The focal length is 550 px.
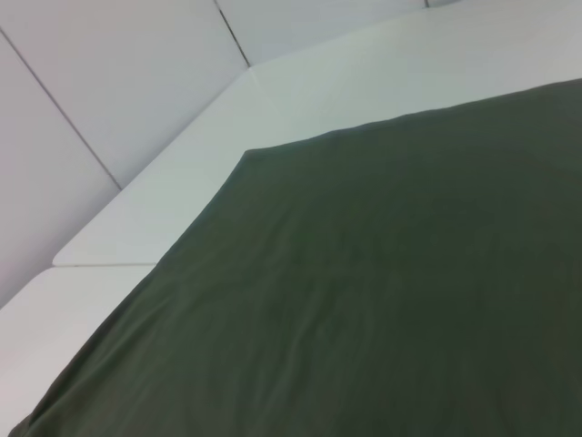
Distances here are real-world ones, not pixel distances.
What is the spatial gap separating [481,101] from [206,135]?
48.5 cm

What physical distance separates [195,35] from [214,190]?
427 millimetres

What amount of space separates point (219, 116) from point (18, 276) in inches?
16.21

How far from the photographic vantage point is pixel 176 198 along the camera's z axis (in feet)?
2.50

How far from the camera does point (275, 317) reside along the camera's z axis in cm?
44.8

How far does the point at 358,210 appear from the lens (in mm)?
519

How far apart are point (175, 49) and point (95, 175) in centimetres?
27.4

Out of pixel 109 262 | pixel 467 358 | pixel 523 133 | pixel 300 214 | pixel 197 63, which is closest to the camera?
pixel 467 358

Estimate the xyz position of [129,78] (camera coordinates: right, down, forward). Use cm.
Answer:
(-28.0, -23.7, 92.9)

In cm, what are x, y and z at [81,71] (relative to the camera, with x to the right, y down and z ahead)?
(-33.6, -23.2, 86.9)

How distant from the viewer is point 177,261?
60.9 centimetres

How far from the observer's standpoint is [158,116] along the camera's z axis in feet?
3.20

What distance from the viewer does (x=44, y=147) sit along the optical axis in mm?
831

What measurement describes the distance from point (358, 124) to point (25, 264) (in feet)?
1.72

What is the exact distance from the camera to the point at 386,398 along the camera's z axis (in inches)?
13.23

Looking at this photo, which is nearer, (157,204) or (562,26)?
(562,26)

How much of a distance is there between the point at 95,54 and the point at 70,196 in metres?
0.23

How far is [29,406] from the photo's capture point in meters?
0.52

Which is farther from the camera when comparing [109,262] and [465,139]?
[109,262]

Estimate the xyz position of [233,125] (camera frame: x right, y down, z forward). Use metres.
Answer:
(-0.103, -0.155, 0.898)

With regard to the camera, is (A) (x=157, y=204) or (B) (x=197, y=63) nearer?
(A) (x=157, y=204)

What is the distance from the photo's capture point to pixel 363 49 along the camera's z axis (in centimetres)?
88.8

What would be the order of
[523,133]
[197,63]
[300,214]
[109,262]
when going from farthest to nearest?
[197,63] > [109,262] > [300,214] > [523,133]
